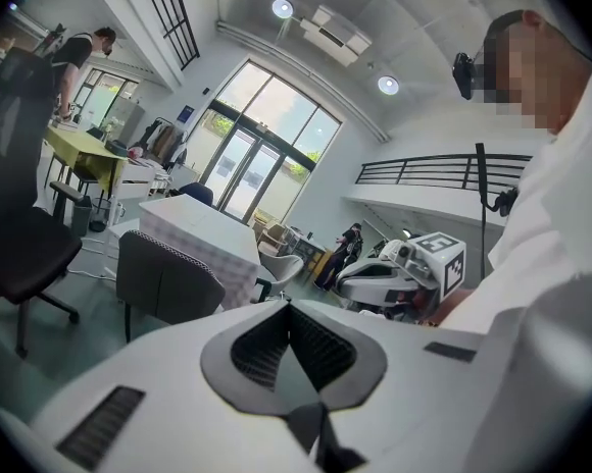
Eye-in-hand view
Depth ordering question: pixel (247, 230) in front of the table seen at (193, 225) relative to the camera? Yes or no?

no

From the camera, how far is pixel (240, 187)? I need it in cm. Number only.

392.8

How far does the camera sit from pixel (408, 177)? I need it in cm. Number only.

289.2

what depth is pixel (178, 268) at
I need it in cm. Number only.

37.3

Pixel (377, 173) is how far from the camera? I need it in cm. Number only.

386.5

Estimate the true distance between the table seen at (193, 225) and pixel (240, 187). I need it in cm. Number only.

358.3

